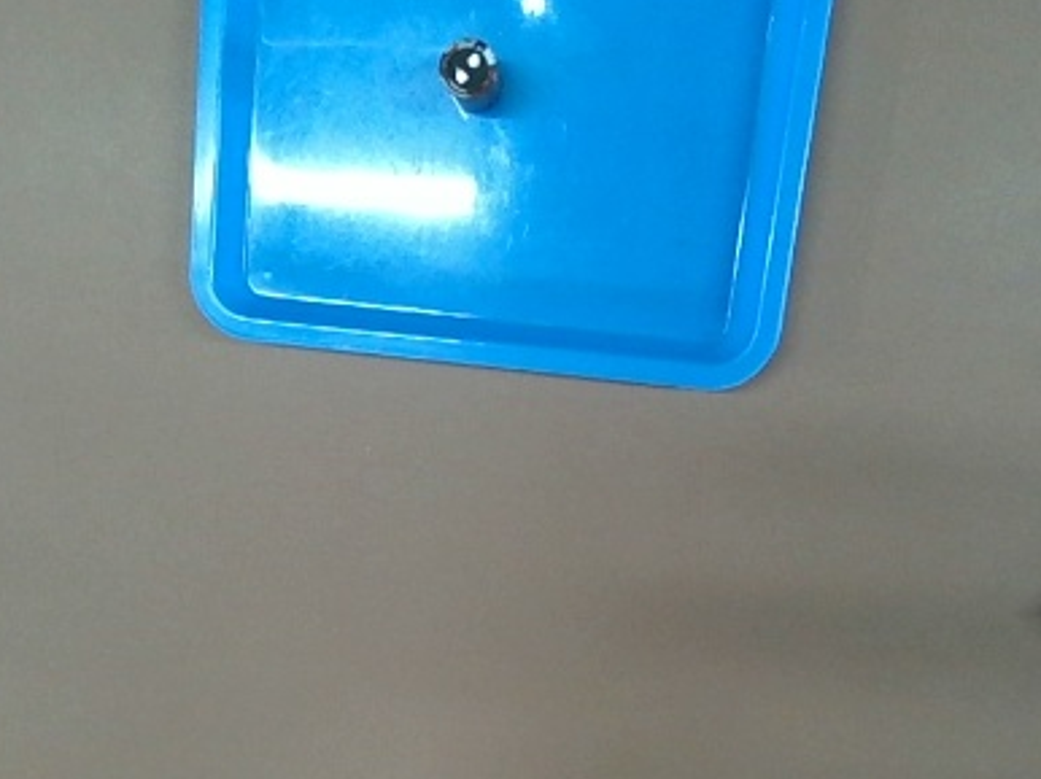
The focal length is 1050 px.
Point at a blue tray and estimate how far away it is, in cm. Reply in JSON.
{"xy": [591, 227], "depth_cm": 59.7}
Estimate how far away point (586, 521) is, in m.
0.631
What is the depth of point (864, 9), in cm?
56.3
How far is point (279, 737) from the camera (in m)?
0.673
